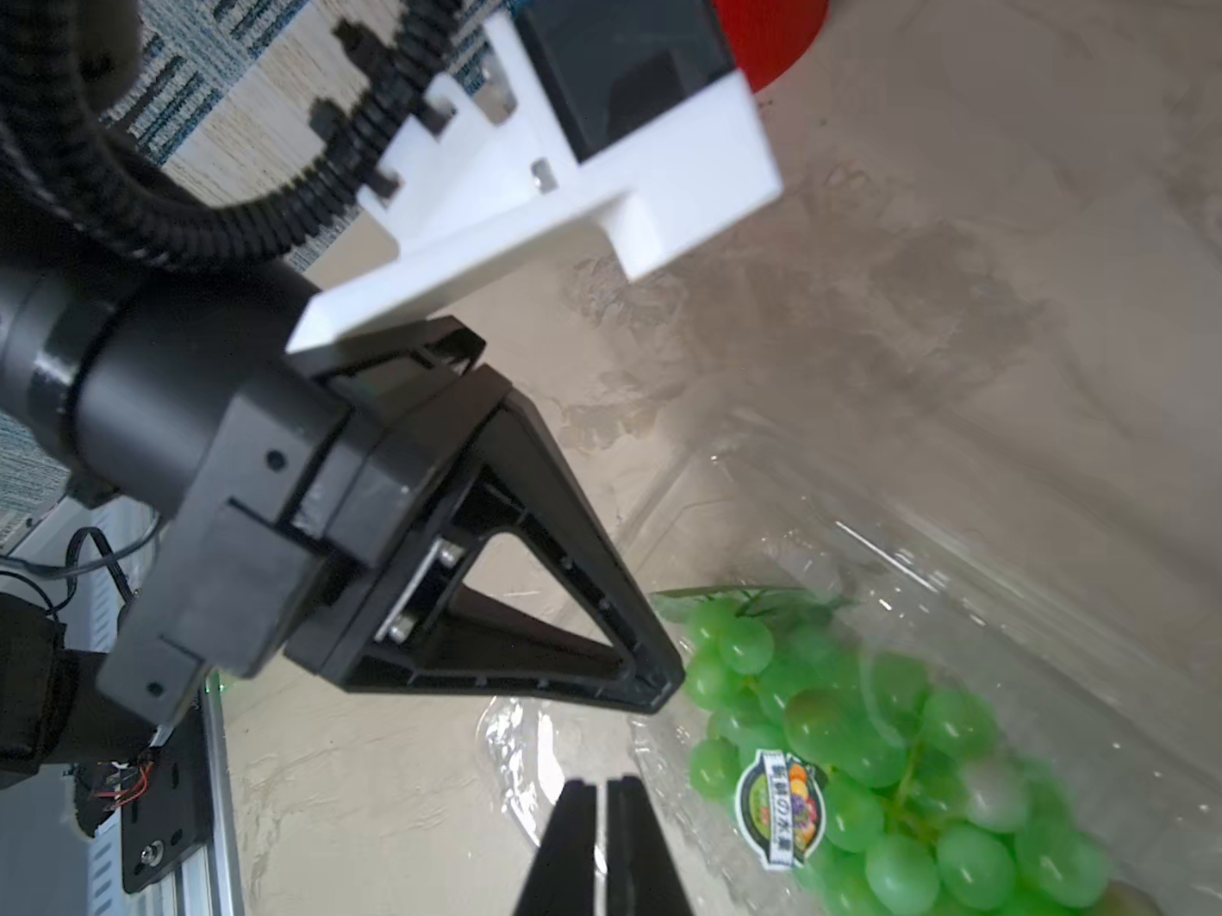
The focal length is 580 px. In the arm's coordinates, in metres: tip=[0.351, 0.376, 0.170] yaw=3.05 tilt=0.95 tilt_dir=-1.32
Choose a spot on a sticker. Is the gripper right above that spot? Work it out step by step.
Sticker: at (780, 786)
Spot straight below the gripper: (779, 788)
Error right in the picture: about 0.017 m
Error up in the picture: about 0.004 m
Picture right, in the arm's axes = (cos(yaw), sin(yaw)) = (cos(3.05), sin(3.05)) = (-0.996, 0.091)
Picture up, in the arm's axes = (-sin(yaw), cos(yaw)) = (-0.091, -0.996)
Move = error right * picture right + error up * picture up = 0.017 * (-0.996, 0.091) + 0.004 * (-0.091, -0.996) = (-0.017, -0.002) m
New position = tip + move = (0.351, 0.376) + (-0.017, -0.002) = (0.334, 0.374) m
Length of the move = sqrt((-0.017)^2 + (-0.002)^2) = 0.017 m
Lined up (within 0.02 m)? 0.017 < 0.02, so yes
